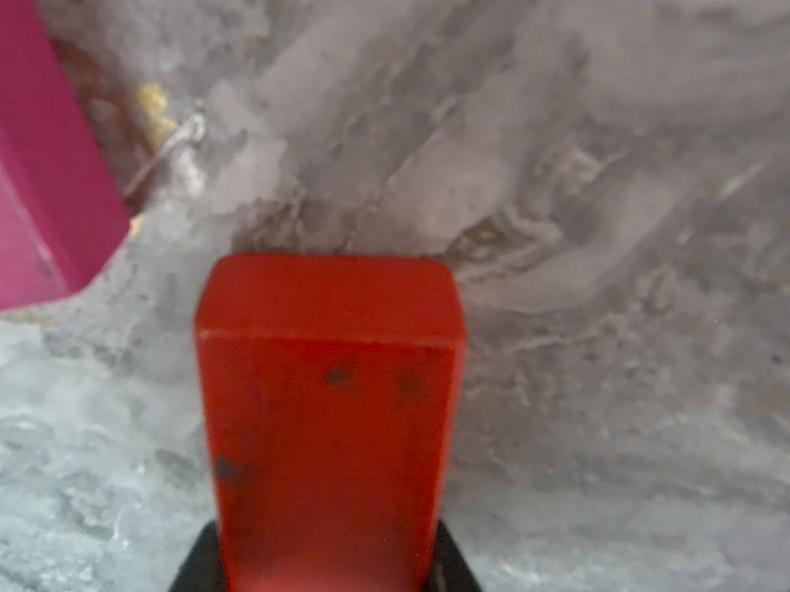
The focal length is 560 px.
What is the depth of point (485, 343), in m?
0.074
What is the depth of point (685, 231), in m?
0.064
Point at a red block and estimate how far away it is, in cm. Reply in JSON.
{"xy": [333, 342], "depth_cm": 5.8}
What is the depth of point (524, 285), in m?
0.070
